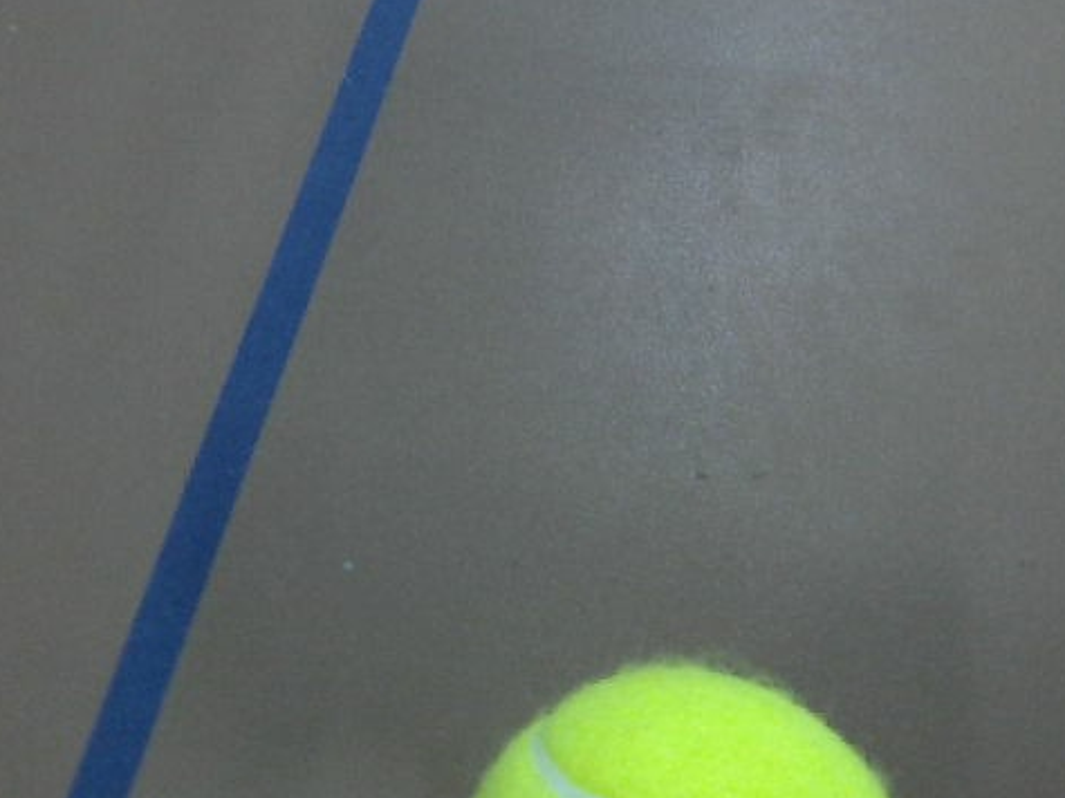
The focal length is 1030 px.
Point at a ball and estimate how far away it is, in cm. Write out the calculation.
Position in the image: (667, 767)
Edges: (492, 765), (868, 765)
Span in the image = 868 - 492 = 376 px
True span ~ 5.2 cm
Depth = focal length * true span / span in the image = 1030 * 5.2 / 376 = 14.2 cm
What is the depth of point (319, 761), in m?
0.202
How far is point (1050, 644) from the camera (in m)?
0.217
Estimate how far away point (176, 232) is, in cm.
23.8
